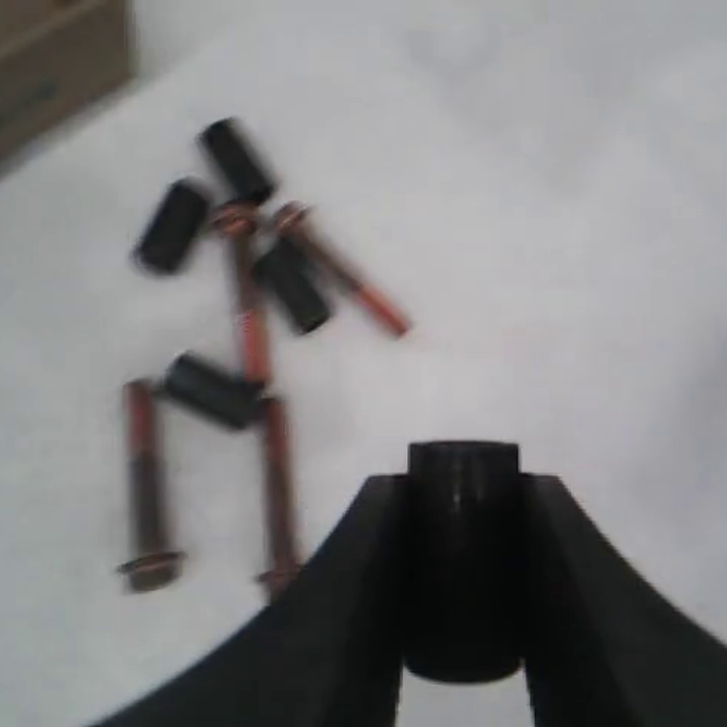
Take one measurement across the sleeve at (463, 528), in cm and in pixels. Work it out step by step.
Actual size ≈ 3.2 cm
Edge pixels: (460, 684), (466, 441)
Size in pixels = √((466 − 460)² + (684 − 441)²) = 243 px
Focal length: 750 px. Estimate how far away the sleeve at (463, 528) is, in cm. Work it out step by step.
Depth = focal length × actual size / size in pixels = 750 × 3.2 / 243 = 9.9 cm
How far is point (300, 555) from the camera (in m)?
0.273
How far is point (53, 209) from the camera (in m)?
0.287
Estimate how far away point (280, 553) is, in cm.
26.1
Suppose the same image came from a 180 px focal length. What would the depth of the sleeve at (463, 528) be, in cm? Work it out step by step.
Depth = focal length × actual size / size in pixels = 180 × 3.2 / 243 = 2.4 cm
